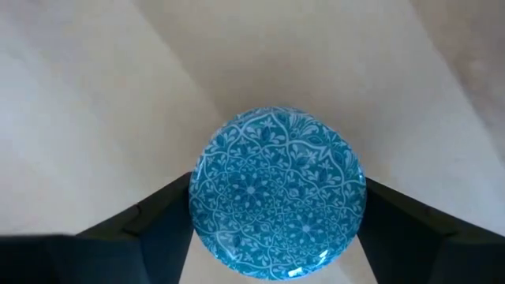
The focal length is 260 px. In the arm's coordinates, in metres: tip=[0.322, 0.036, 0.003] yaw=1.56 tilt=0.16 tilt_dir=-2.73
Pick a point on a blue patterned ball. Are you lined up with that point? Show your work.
Blue patterned ball: pixel (275, 193)
Spot straight below the gripper: (276, 184)
Error right in the picture ≈ -0.001 m
Error up in the picture ≈ 0.006 m, after correcting for the viewing angle (in raw pixels, the point is below the landing spot)
Picture right, in the arm's axes = (cos(yaw), sin(yaw)) = (cos(1.56), sin(1.56)) = (0.011, 1.000)
Picture up, in the arm's axes = (-sin(yaw), cos(yaw)) = (-1.000, 0.011)
Move = error right × picture right + error up × picture up = -0.001 × (0.011, 1.000) + 0.006 × (-1.000, 0.011) = (-0.006, -0.001) m
Goal = tip + move = (0.322, 0.036) + (-0.006, -0.001) = (0.316, 0.035) m
Distance to move = √((-0.006)² + (-0.001)²) = 0.006 m
Lined up (within 0.02 m)? 0.006 < 0.02, so yes
